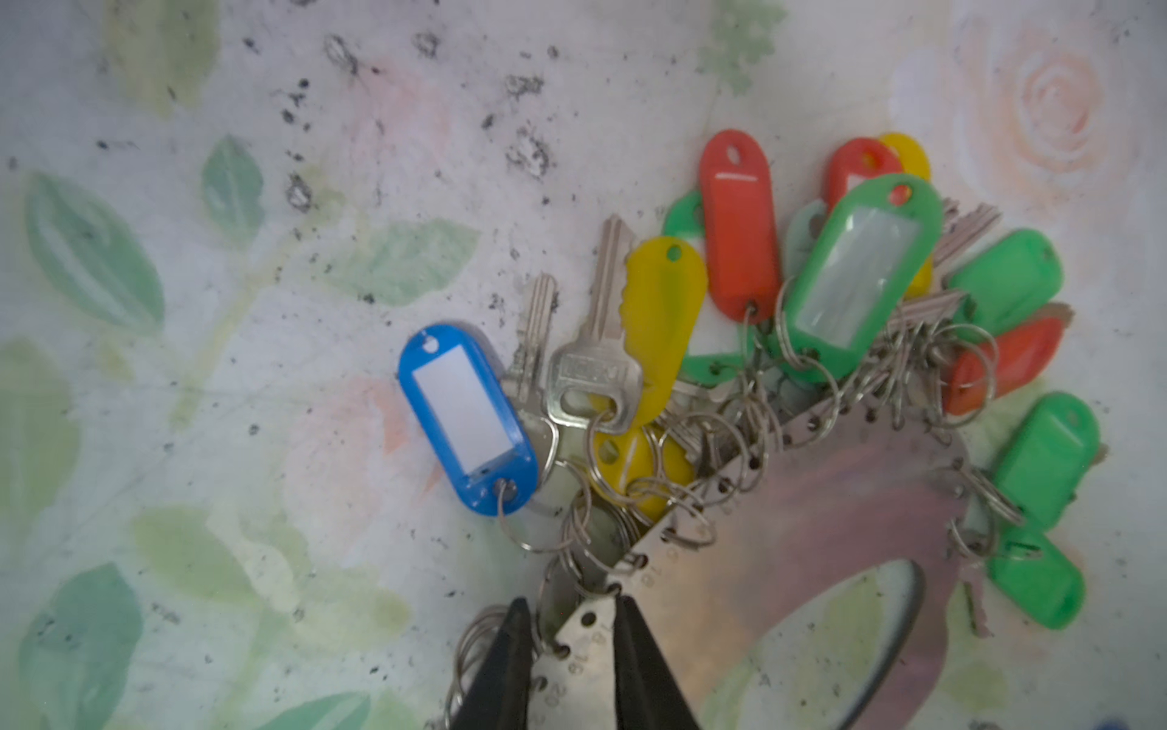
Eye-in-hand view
Based on this photo, what's the distance between the green tag @ (1011, 280) and the blue tag @ (447, 378)? Report lengths in inches. Return JSON. Answer: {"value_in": 7}
Distance of the red tag @ (735, 168) relative to the yellow tag @ (905, 148)? Report lengths in inches. Return JSON. Answer: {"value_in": 2}
Before I pick it up, is the blue tag @ (447, 378) wider than 1.3 inches? Return JSON. Answer: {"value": false}
